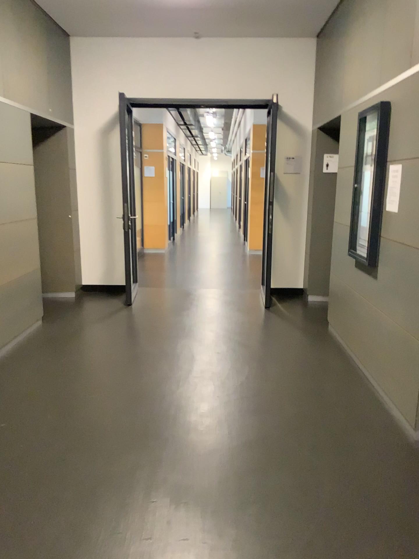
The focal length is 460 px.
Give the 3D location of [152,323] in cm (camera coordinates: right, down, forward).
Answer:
(-59, 47, 479)

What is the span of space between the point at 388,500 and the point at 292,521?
0.50m

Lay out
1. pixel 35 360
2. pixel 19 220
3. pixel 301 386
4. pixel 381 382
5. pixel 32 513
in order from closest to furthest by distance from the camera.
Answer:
pixel 32 513
pixel 381 382
pixel 301 386
pixel 35 360
pixel 19 220

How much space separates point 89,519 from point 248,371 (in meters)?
1.84

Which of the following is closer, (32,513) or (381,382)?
(32,513)

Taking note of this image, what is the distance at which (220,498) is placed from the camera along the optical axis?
85.2 inches

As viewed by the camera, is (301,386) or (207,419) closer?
(207,419)

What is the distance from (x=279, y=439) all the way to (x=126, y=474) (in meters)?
0.88

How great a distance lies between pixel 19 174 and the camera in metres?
4.13

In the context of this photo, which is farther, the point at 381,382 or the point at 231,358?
the point at 231,358

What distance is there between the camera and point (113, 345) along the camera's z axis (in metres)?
4.15

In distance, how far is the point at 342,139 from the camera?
4141 mm

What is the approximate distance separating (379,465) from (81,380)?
2.11 m

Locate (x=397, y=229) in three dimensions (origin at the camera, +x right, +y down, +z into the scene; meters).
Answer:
(1.19, -0.31, 2.96)

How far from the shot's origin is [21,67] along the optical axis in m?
4.15

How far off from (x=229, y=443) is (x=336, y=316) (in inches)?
87.7

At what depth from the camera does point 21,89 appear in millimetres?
4156

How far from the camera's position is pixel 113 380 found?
344 cm

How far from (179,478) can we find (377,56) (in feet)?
9.93

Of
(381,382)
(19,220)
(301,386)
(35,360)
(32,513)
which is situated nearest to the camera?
(32,513)

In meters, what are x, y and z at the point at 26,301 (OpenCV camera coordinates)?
(-1.72, 0.22, 4.34)

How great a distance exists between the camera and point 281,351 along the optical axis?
4062 mm

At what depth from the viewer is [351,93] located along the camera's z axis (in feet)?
12.7
